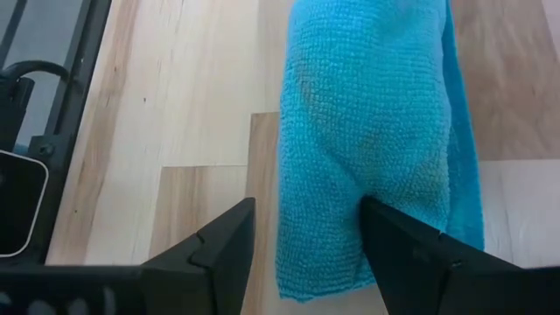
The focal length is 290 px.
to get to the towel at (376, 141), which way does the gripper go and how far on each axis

Right 2.2 centimetres, up 2.8 centimetres and back 0.4 centimetres.

